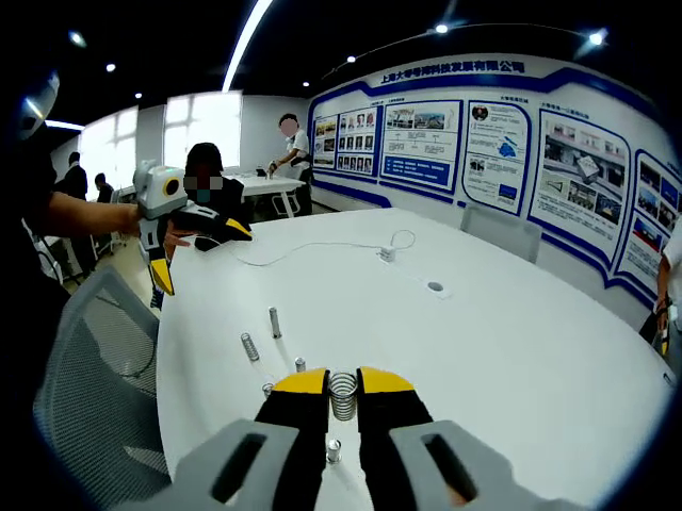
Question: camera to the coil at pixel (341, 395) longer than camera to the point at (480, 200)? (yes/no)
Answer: no

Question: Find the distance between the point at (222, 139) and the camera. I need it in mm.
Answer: 3460

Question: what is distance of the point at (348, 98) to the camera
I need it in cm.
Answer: 298.5

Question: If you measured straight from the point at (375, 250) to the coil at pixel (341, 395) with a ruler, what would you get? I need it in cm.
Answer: 60.3

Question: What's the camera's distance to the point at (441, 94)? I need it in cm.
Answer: 175.8

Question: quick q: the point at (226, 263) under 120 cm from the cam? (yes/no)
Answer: yes

